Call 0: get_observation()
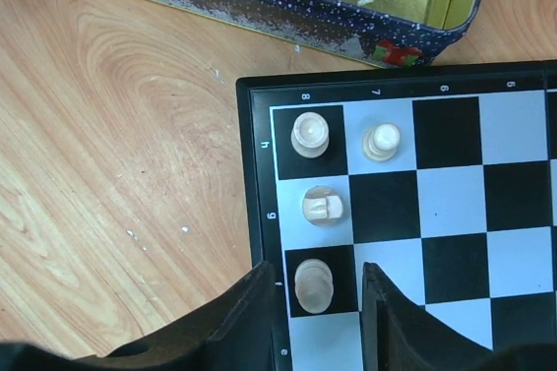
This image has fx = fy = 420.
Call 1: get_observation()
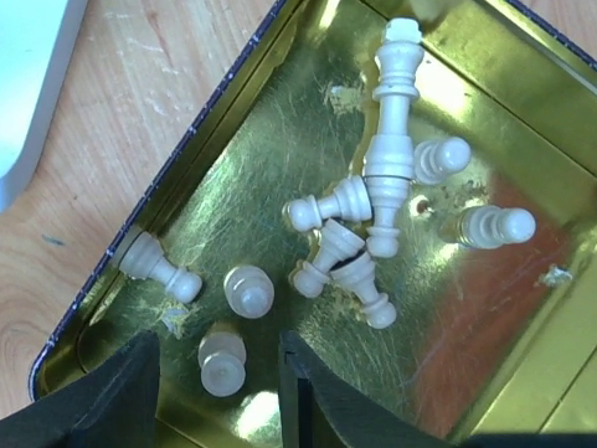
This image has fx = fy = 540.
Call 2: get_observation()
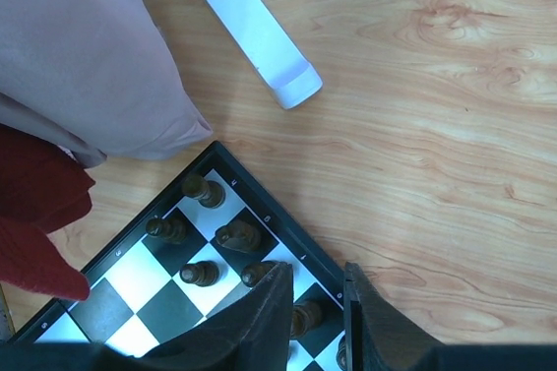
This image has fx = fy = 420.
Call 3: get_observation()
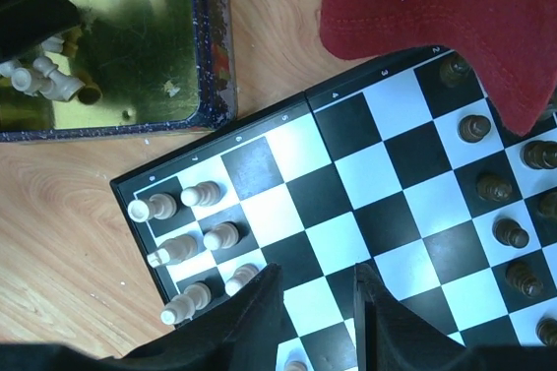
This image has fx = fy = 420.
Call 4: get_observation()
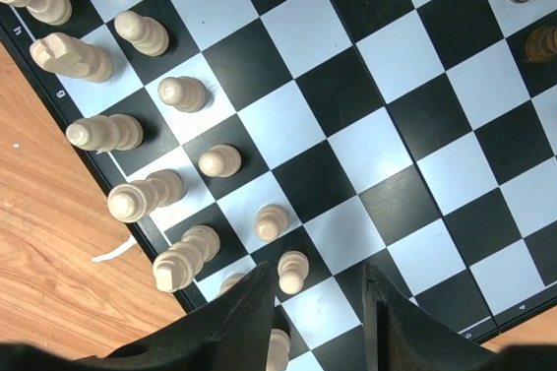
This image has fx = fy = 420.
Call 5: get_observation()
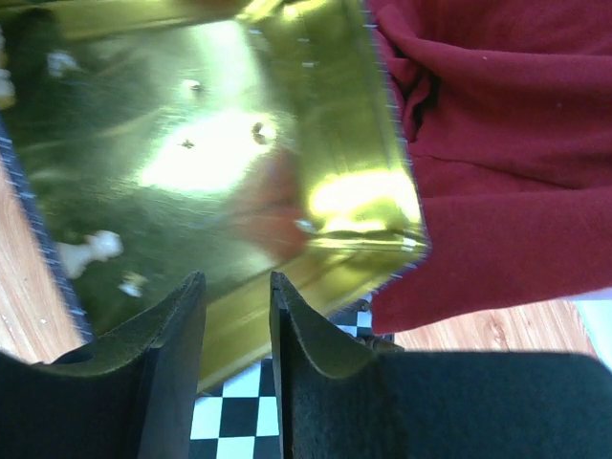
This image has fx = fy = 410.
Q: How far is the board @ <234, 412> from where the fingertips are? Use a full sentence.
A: Right now, the board @ <234, 412> is 23.0 centimetres from the gripper tips.
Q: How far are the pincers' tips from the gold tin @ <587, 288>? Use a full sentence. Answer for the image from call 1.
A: The distance from the fingertips to the gold tin @ <587, 288> is 15.2 centimetres.
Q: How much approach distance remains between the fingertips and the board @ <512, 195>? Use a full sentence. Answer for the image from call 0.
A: The axial distance from the jaws to the board @ <512, 195> is 5.6 centimetres.
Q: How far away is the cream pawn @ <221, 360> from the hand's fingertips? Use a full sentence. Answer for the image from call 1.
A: The cream pawn @ <221, 360> is located 2.0 centimetres from the end effector's fingertips.
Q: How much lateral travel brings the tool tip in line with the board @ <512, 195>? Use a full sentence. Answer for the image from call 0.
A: To be in line with the board @ <512, 195>, the fingertips should slide 9.0 centimetres to the right.
